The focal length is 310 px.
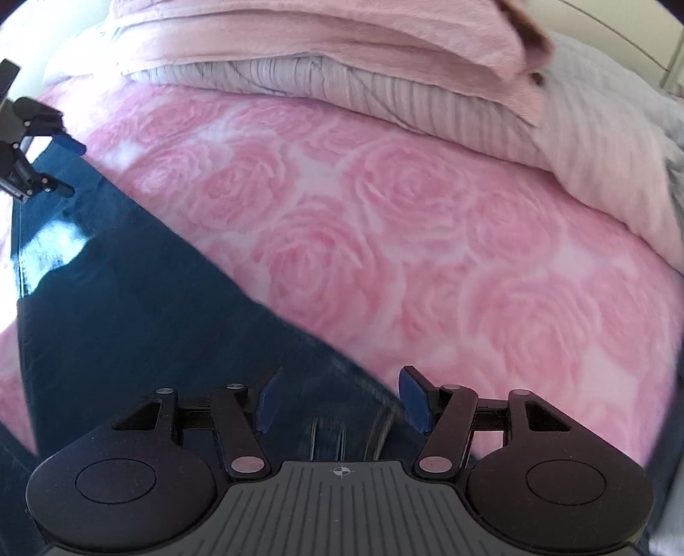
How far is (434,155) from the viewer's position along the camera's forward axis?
33.2 cm

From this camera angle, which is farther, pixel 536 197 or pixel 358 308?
pixel 536 197

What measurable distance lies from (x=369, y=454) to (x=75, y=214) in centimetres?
41.4

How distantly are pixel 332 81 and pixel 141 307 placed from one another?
1.112 feet

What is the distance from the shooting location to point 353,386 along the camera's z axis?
202 millimetres

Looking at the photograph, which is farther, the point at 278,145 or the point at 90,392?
the point at 278,145

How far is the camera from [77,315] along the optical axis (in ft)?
0.716

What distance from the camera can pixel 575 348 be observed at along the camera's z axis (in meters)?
0.228

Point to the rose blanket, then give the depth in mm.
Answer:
(427, 239), 277 mm

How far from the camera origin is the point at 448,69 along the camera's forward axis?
26.8 centimetres

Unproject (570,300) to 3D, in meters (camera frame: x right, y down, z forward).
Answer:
(0.224, 0.003, 0.251)

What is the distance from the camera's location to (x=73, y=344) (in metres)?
0.203

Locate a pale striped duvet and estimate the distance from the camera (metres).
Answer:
[427, 99], 0.308 metres

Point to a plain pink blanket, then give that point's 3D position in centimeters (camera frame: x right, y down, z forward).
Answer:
(299, 38), at (-5.0, -32.5, 30.4)

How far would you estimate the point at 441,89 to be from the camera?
0.952ft

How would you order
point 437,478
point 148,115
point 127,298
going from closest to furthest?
point 437,478
point 127,298
point 148,115

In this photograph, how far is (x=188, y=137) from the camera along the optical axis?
349 mm

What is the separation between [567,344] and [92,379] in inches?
15.67

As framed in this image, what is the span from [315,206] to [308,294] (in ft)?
0.306

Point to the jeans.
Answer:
[128, 321]

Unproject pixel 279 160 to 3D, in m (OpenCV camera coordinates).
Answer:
(-0.065, -0.149, 0.322)
